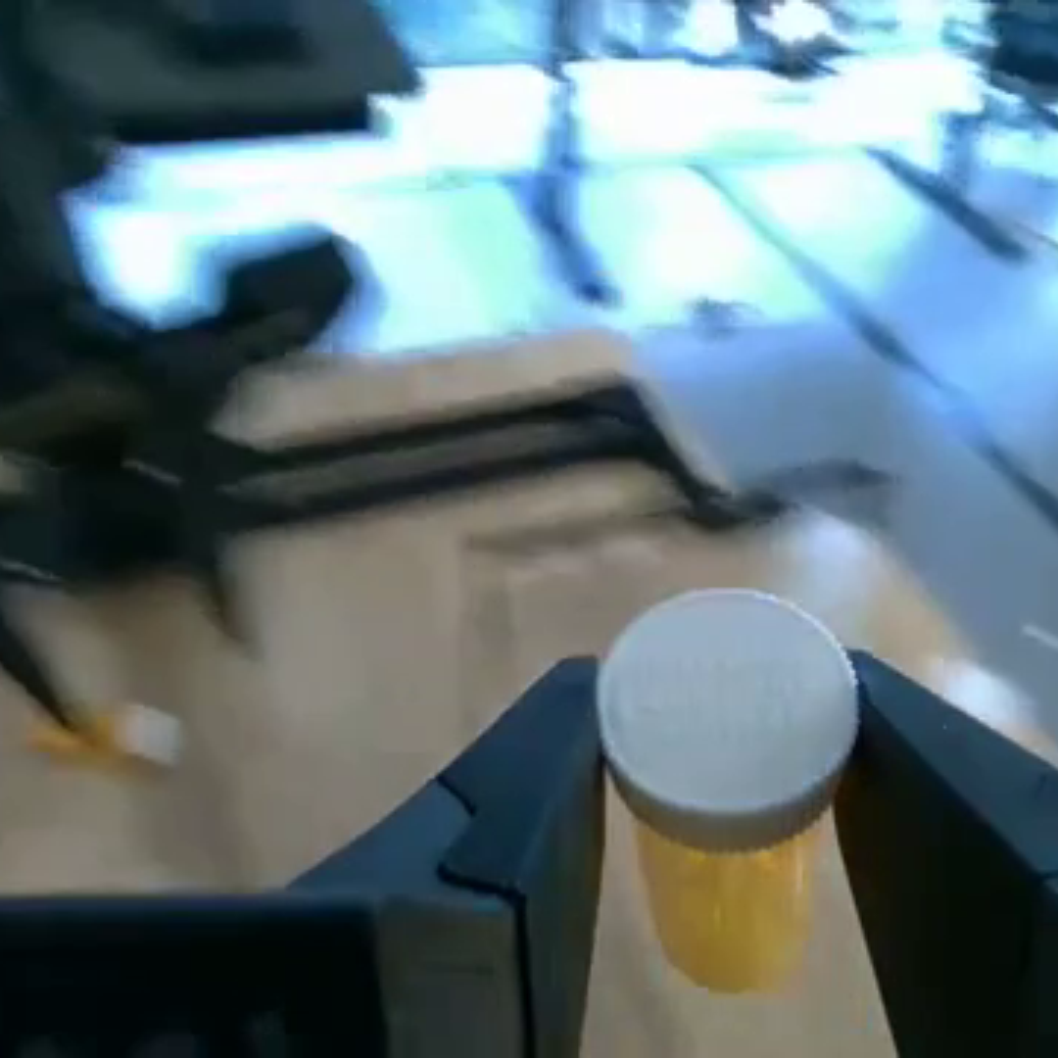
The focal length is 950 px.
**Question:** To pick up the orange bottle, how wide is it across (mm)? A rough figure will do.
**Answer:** 20

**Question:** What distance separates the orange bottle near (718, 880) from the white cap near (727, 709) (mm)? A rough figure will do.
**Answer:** 21

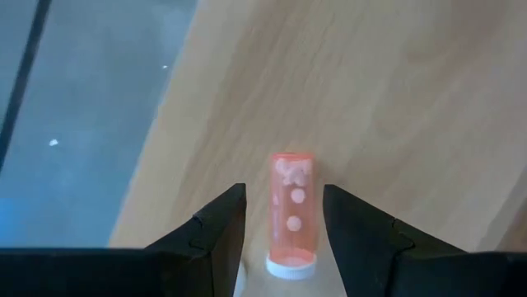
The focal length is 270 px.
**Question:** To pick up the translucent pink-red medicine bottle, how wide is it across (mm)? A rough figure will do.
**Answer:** 26

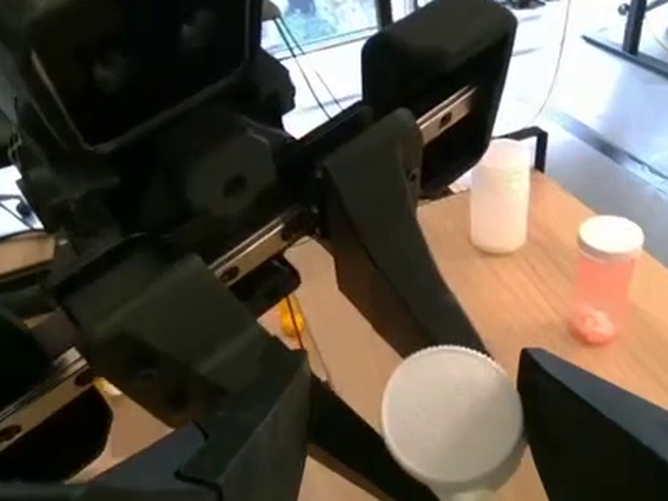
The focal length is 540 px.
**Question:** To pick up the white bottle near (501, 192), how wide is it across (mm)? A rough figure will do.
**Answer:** 33

